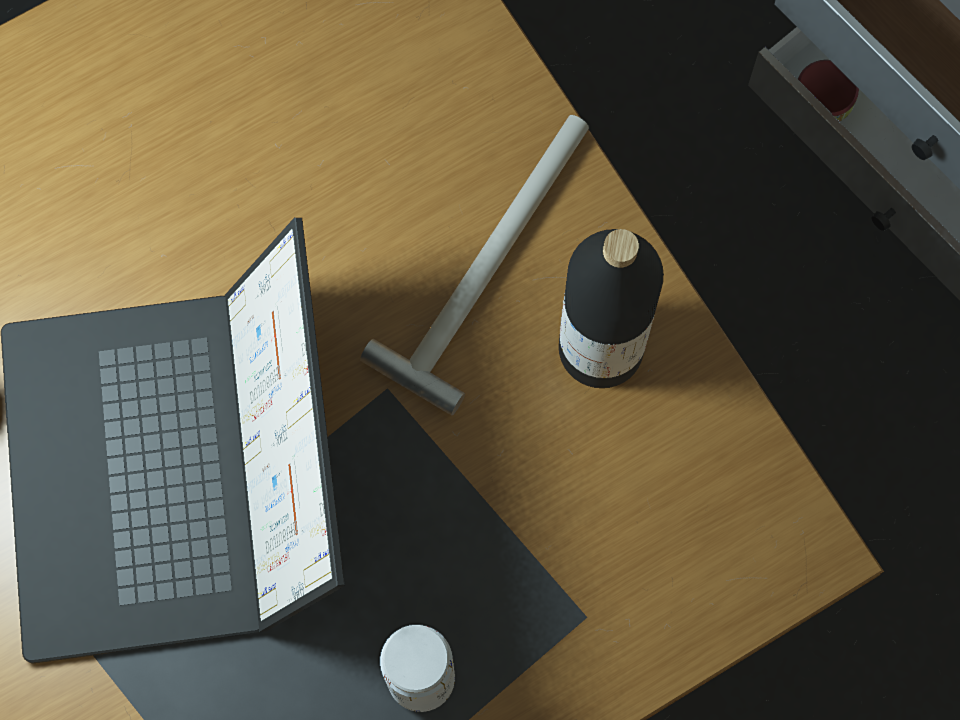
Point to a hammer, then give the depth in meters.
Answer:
[474,282], 1.972 meters

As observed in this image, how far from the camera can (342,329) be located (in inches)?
78.16

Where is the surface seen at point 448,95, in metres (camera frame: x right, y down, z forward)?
(-0.034, -0.283, 2.058)

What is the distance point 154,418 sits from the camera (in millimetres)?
1945

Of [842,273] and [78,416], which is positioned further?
[842,273]

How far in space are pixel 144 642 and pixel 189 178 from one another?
492mm

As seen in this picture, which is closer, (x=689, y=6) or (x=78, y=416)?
(x=78, y=416)

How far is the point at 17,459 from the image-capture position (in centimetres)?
193.5

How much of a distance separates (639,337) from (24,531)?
0.641 m

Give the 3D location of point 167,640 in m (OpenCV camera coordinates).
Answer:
(-0.306, 0.275, 1.883)

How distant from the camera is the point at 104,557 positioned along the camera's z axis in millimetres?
1907

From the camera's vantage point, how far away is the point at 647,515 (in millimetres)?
1929

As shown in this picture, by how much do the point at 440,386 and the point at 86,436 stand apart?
0.361 meters

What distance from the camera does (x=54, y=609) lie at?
6.208 ft

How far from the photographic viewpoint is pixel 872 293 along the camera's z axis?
8.910ft

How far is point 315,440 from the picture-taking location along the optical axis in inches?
68.81

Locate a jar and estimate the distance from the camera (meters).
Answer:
(418, 668), 1.737 meters

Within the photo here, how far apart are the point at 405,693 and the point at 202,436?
36.4 centimetres
